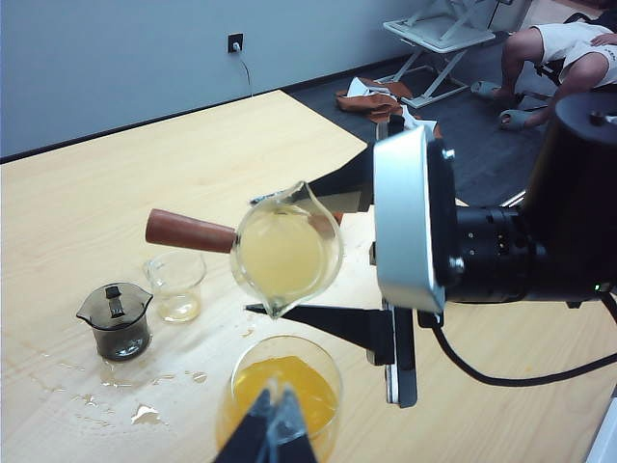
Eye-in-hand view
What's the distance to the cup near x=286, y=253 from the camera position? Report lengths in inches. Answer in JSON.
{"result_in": 9.5}
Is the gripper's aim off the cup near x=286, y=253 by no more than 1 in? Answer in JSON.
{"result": false}
